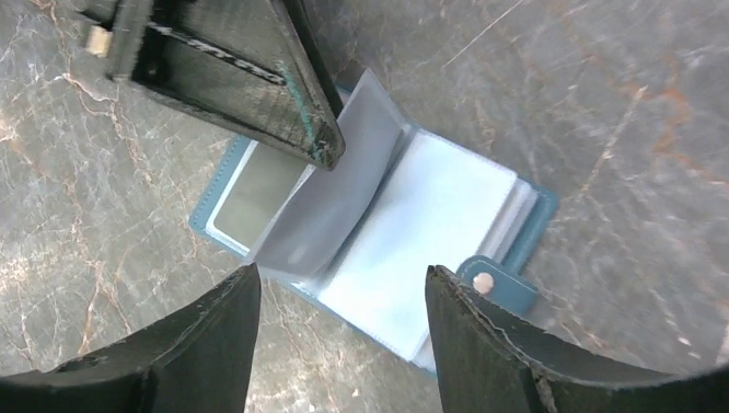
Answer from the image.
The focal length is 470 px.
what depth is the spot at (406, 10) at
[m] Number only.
0.248
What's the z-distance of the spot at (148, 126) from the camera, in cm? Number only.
26.4
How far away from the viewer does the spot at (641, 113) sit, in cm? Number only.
22.5
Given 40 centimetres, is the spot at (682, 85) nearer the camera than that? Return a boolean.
True
